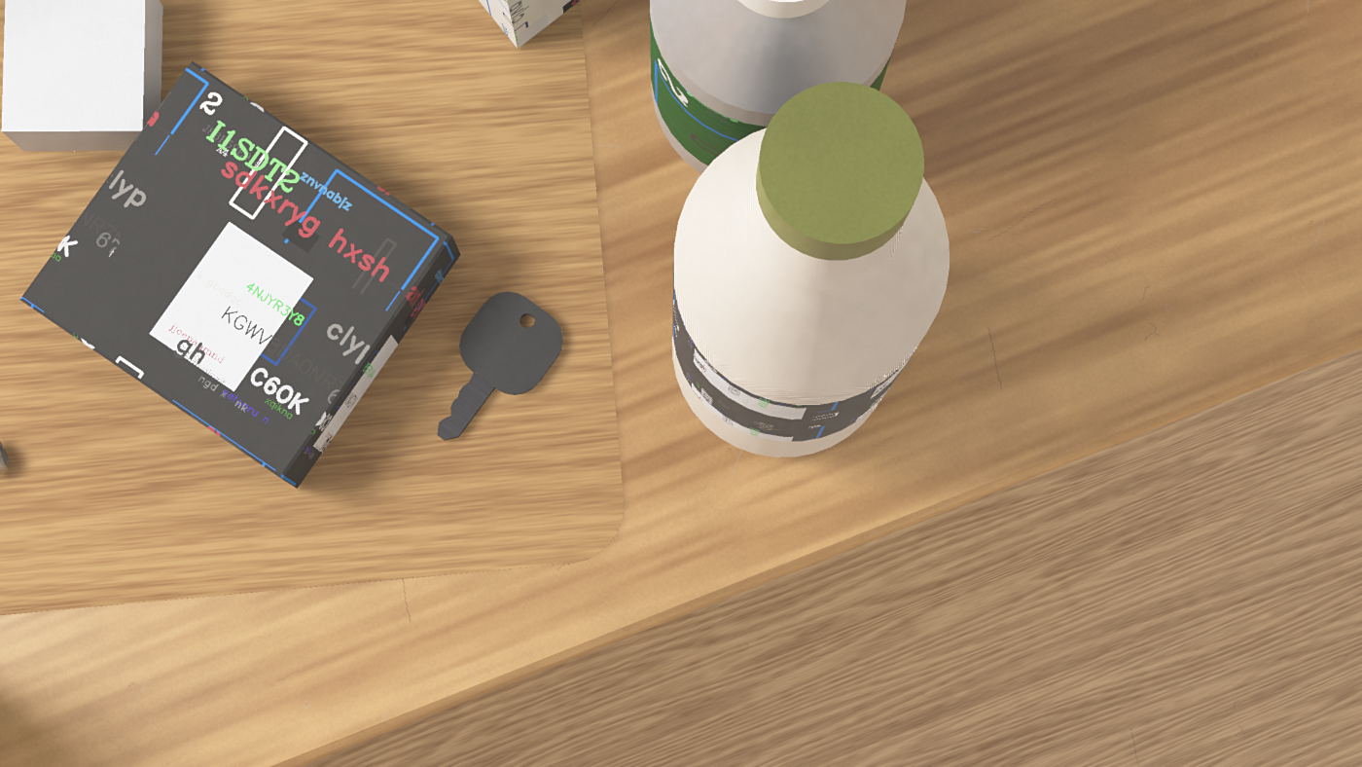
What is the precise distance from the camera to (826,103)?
46.2 cm

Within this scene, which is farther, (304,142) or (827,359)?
(304,142)

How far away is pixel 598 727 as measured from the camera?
152.8 centimetres

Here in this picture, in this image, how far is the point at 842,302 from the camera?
0.52 meters

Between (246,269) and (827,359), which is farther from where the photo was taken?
(246,269)

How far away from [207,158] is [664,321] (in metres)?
0.13

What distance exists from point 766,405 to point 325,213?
147mm

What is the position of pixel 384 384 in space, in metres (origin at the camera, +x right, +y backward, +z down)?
(-0.080, -0.687, 0.000)

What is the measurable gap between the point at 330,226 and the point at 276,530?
84 mm

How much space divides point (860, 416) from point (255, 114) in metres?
0.18

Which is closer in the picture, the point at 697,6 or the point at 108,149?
the point at 697,6

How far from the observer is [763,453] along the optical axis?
680 millimetres

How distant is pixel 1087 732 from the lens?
5.019 ft

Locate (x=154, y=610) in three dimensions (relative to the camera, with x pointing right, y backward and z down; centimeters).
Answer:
(-14.1, -67.9, 6.1)

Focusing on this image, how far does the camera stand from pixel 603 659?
5.031ft

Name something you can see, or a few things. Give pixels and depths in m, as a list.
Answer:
- box (243, 273): 0.662 m
- block (80, 72): 0.674 m

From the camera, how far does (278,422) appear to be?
65.7cm

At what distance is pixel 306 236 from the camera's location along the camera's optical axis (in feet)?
2.18
